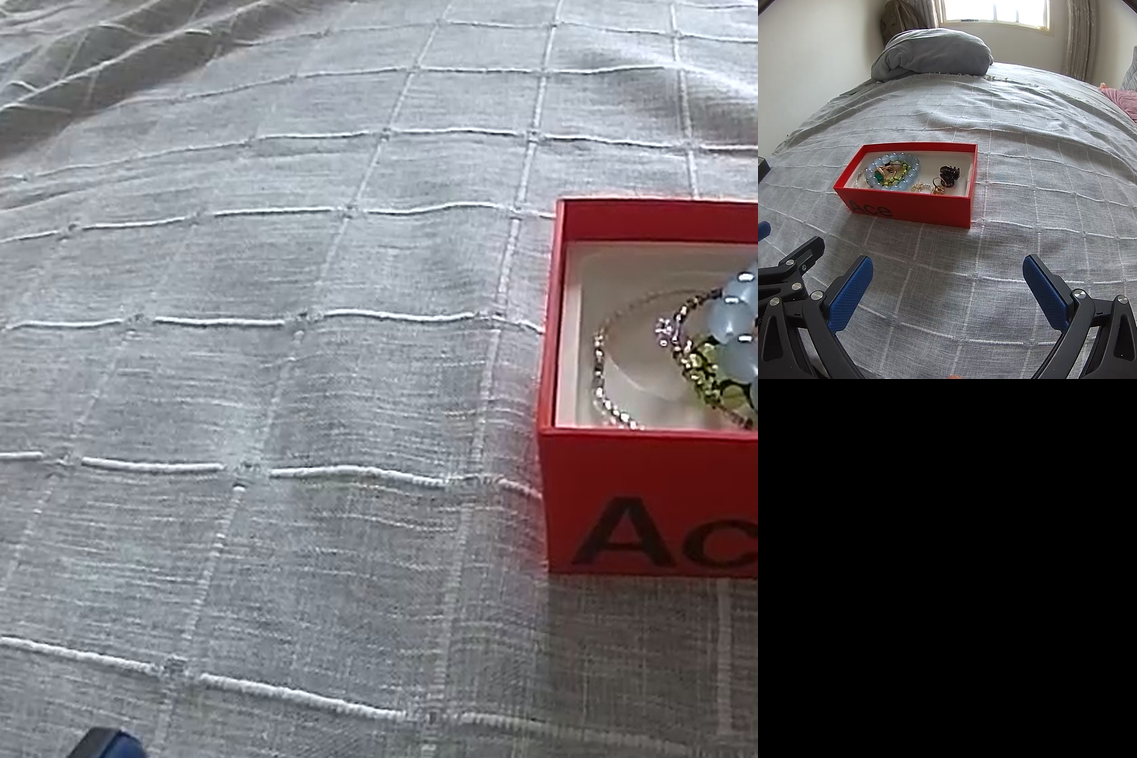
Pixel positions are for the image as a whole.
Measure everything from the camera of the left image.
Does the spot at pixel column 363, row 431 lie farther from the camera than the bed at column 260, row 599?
Yes.

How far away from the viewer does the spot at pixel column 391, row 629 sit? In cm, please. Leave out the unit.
21.0

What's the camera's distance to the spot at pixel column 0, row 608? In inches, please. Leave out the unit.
9.3

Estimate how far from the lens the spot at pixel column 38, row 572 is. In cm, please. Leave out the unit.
24.5

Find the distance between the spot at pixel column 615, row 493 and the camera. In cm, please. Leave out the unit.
18.6

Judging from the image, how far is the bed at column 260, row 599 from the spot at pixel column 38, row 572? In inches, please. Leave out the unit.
3.1

